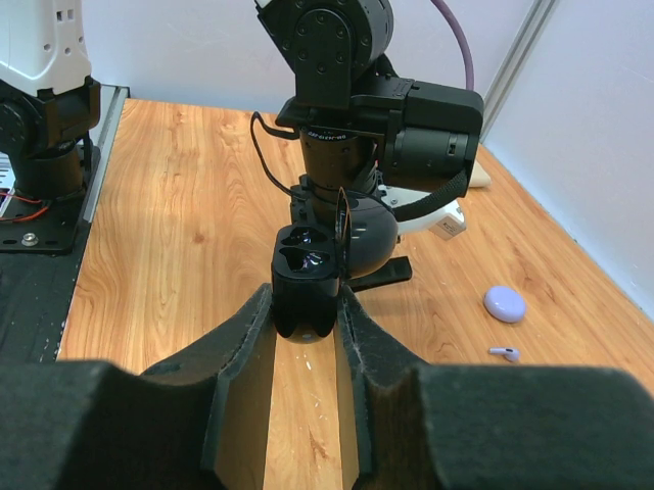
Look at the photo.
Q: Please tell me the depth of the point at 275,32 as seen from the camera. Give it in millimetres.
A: The point at 275,32 has a depth from the camera of 240 millimetres.
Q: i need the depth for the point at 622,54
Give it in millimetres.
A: Measured from the camera, the point at 622,54 is 611 millimetres away.
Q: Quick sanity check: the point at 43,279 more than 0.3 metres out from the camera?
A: yep
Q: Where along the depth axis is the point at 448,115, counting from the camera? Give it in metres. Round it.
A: The distance between the lens and the point at 448,115 is 0.26 metres.
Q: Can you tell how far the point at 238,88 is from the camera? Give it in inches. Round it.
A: The estimated depth of the point at 238,88 from the camera is 29 inches.
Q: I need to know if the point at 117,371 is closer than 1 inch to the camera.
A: nope
